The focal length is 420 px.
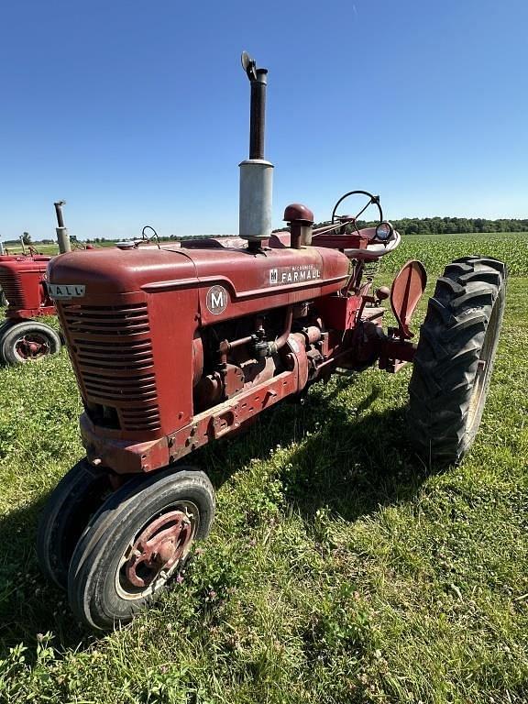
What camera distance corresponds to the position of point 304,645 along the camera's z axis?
1823mm

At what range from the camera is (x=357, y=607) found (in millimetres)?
1932

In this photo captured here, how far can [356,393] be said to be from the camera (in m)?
4.06

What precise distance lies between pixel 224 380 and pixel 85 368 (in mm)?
726

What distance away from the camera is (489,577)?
82.8 inches

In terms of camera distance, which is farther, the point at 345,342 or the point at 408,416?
the point at 345,342

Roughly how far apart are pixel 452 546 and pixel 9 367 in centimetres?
551

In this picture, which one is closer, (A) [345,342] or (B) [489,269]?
(B) [489,269]

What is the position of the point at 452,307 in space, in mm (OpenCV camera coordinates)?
(1218, -288, 2695)

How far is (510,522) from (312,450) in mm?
1299

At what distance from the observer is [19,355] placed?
5.80m

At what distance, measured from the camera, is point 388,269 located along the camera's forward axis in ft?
51.7

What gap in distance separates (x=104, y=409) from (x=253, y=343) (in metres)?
0.89

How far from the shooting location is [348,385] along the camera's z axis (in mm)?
4266

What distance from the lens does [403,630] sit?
1859 millimetres

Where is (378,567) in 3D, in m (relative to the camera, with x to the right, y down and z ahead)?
(0.60, 1.13, 2.17)

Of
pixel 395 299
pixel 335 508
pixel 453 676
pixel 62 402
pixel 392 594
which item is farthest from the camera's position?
pixel 62 402

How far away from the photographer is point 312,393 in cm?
408

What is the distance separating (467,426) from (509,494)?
0.53m

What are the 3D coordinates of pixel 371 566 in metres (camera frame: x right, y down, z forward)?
(0.57, 1.13, 2.19)

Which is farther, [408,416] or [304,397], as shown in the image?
[304,397]

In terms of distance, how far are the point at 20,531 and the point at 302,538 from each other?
1.64m

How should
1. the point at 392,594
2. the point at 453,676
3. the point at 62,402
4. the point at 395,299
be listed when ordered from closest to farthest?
1. the point at 453,676
2. the point at 392,594
3. the point at 395,299
4. the point at 62,402
